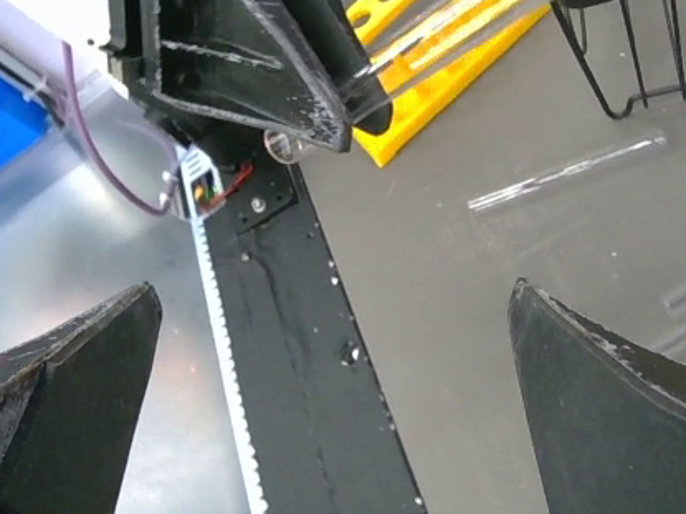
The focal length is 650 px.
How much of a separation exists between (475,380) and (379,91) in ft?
0.951

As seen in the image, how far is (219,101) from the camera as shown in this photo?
244 millimetres

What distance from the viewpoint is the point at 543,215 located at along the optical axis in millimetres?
475

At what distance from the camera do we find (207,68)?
0.796 feet

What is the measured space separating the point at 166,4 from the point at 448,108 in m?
0.367

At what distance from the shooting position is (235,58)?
0.229 meters

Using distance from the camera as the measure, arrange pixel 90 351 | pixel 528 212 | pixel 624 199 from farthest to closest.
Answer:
pixel 528 212, pixel 624 199, pixel 90 351

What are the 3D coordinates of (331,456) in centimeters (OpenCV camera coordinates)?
(-0.8, 14.4, 48.1)

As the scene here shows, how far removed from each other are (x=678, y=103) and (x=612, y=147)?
5.5cm

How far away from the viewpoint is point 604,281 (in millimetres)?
435

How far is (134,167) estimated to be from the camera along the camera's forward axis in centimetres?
74.9

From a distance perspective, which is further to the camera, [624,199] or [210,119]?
[210,119]

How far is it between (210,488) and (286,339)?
128 millimetres

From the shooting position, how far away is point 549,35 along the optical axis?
533 mm

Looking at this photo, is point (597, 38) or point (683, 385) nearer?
point (683, 385)

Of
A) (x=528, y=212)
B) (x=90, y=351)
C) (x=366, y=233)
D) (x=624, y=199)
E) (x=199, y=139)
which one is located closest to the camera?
(x=90, y=351)

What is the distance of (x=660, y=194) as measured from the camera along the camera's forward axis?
43.7 centimetres

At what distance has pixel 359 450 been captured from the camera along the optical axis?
47.4cm

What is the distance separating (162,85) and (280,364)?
330 millimetres

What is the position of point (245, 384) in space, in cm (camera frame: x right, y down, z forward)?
(-8.0, 10.4, 54.4)

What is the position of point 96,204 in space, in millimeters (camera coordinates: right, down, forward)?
(-287, -62, 755)

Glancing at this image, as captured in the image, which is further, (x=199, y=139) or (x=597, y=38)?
(x=199, y=139)

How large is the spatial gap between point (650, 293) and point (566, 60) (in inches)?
8.22
